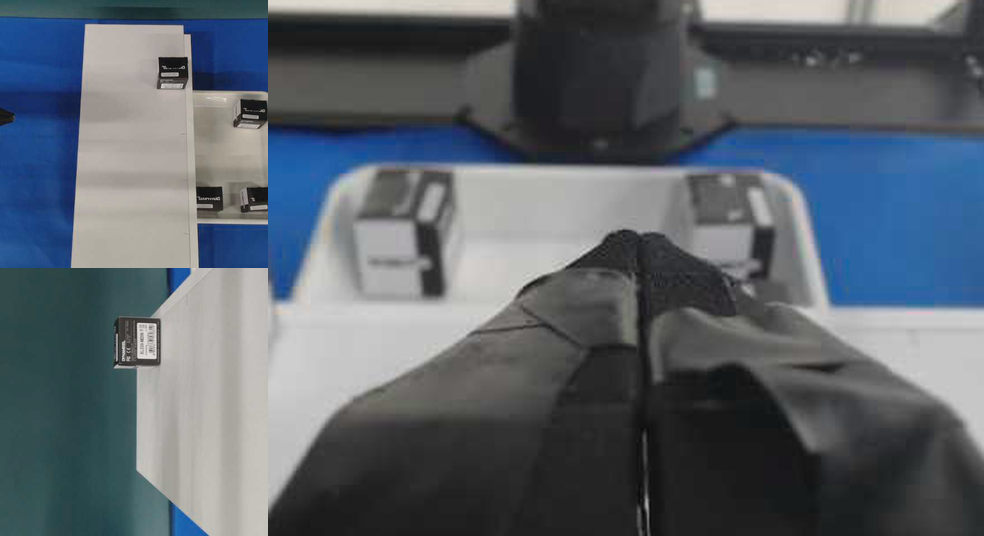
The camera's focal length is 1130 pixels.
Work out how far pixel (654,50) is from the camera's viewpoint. It's 23.4 inches away.
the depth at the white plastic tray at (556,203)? Roughly 22.5 inches from the viewpoint.
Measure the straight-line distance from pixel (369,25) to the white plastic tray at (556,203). Roughly 8.6 inches.
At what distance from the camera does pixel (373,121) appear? Around 25.0 inches.
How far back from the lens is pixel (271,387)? 17.1 inches, roughly.
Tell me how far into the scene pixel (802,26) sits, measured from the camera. That's 27.6 inches.
